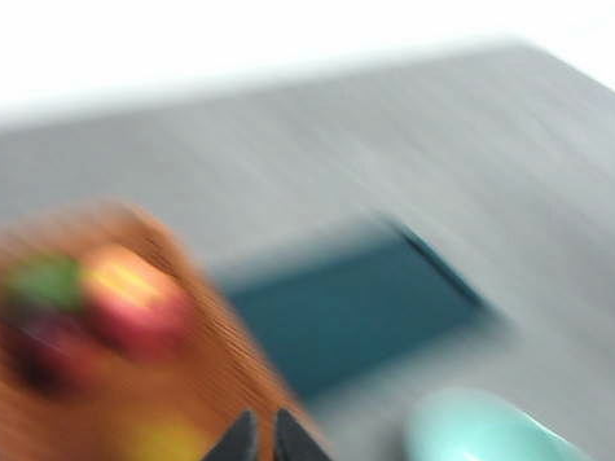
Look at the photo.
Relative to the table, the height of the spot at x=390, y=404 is 0 inches.
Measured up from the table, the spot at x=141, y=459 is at 2 inches.
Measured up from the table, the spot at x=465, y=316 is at 0 inches.
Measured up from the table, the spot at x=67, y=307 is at 2 inches.
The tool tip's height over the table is 12 inches.
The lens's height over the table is 17 inches.
